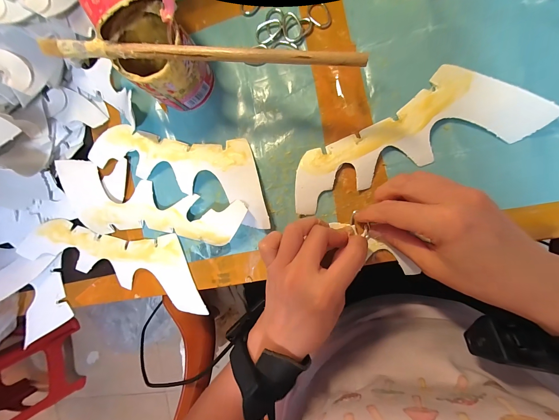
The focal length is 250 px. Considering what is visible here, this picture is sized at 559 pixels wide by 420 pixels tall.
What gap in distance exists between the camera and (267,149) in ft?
0.845

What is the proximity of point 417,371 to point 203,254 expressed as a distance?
0.237 metres

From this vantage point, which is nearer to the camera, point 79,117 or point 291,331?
point 291,331

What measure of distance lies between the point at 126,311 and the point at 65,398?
2.052 ft

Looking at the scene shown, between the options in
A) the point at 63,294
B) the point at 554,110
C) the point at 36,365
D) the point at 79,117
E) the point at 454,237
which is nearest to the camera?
the point at 454,237

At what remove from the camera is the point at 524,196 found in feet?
0.740

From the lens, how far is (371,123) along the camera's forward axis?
24.2 cm

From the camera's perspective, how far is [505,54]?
0.223m

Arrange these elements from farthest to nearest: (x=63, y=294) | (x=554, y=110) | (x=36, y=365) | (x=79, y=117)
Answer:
(x=36, y=365)
(x=63, y=294)
(x=79, y=117)
(x=554, y=110)

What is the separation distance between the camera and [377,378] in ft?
0.771

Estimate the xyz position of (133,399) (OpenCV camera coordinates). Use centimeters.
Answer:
(-67.2, 87.6, 115.7)

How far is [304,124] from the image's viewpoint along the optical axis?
0.250 meters

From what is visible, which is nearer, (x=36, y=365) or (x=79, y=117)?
(x=79, y=117)

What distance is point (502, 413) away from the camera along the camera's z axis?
15.6cm

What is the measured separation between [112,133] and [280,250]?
0.745ft

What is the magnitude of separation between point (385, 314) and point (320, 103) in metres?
0.266

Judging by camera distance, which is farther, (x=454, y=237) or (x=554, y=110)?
(x=554, y=110)

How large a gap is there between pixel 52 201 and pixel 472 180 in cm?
44.6

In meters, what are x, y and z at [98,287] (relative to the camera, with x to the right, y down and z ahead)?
(-0.217, 0.093, 0.300)

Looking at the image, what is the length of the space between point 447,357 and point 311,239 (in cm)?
17.0

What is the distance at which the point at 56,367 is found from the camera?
107.1cm

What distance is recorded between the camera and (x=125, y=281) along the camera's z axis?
289 millimetres

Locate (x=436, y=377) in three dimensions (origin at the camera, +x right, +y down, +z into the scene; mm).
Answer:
(136, 144, 217)
